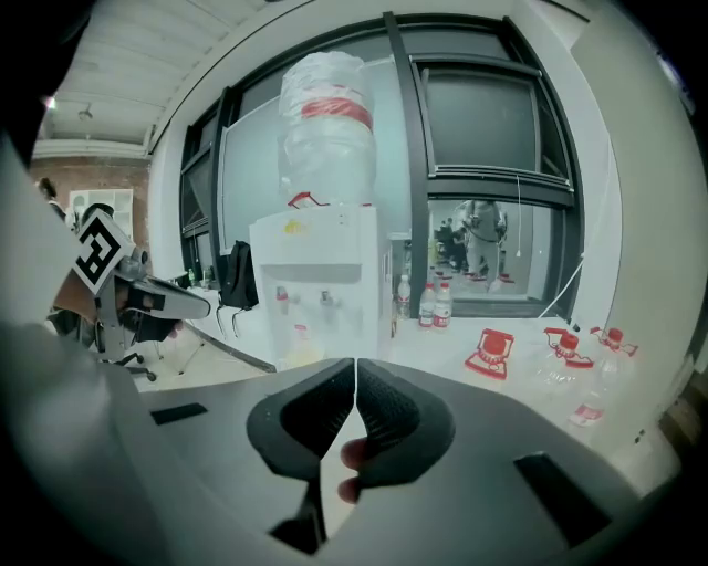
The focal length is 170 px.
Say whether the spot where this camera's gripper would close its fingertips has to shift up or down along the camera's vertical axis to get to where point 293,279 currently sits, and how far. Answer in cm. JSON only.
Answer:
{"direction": "up", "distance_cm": 4.7}

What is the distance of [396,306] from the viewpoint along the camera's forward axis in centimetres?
80.4

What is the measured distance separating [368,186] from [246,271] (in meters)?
1.022

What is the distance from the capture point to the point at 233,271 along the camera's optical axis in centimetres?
106.9

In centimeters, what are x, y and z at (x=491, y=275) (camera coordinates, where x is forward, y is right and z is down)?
(83.4, 80.8, -0.4)

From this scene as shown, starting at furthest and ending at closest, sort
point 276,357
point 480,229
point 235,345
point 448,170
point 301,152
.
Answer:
point 235,345 > point 480,229 > point 448,170 > point 276,357 > point 301,152

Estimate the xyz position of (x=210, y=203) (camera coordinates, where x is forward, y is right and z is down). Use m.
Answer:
(1.197, -1.338, -0.673)

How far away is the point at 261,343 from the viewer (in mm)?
875

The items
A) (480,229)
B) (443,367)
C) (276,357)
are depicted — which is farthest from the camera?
(480,229)

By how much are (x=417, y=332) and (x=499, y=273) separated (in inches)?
25.57

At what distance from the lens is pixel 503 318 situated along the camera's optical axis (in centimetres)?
69.0

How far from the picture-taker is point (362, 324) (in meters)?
0.319

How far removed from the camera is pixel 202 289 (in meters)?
1.438

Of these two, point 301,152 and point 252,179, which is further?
point 252,179

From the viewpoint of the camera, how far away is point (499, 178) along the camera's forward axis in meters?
0.571

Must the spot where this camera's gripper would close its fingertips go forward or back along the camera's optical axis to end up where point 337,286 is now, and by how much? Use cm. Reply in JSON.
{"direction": "forward", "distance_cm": 23.4}

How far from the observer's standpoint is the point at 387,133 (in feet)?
2.438

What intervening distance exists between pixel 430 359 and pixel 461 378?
6.28 inches

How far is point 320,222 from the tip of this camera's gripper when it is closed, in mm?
239

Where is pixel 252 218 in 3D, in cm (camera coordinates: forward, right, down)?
(117.3, -81.2, -46.2)

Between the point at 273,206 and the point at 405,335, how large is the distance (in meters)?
1.170

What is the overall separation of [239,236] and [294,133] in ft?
4.290

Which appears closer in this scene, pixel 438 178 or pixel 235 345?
pixel 438 178

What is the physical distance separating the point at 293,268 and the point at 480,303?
0.992 metres

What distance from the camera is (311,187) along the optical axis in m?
0.327

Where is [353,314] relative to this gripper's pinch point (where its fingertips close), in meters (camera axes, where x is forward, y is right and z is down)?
(0.232, 0.003, 0.025)

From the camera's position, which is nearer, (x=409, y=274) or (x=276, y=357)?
(x=276, y=357)
